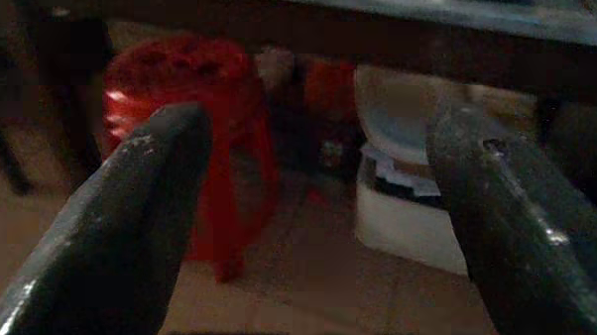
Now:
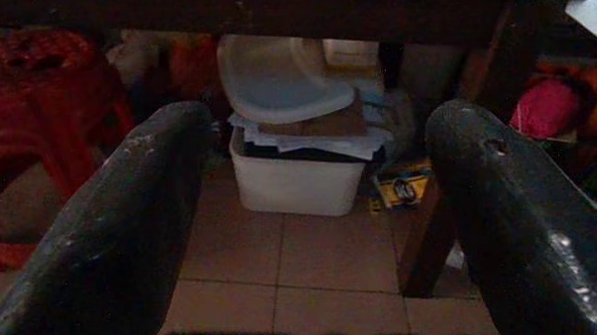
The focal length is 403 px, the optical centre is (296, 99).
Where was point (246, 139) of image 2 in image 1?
[378, 173]
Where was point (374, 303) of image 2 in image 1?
out of view
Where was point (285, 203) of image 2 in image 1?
[403, 247]
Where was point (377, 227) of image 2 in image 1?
hidden
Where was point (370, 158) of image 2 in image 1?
hidden
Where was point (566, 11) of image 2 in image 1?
out of view
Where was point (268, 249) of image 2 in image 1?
[381, 294]
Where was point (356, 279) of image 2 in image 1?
out of view
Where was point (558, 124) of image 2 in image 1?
out of view
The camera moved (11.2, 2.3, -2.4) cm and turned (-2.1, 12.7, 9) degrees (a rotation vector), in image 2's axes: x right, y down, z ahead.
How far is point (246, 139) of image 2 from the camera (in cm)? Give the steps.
Match in image 1: (378, 173)
Lens distortion: small
With the camera's turn undone = (378, 173) rotated by (2.1, -12.7, -9) degrees = (297, 150)
Shift in x = 297 − 246 = 51 px
Pixels from centre = 297 − 296 = 1 px
Depth = (focal length × move right − pixels from centre × move ahead) ÷ shift = (403 × 11.2 − 1 × (-2.4)) ÷ 51 = (4513.6 − (-2.4)) ÷ 51 = 4516 ÷ 51 = 88.5 cm
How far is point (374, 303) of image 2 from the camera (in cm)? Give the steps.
Match in image 1: out of view, so can't triangulate
Depth ≈ 83.5 cm
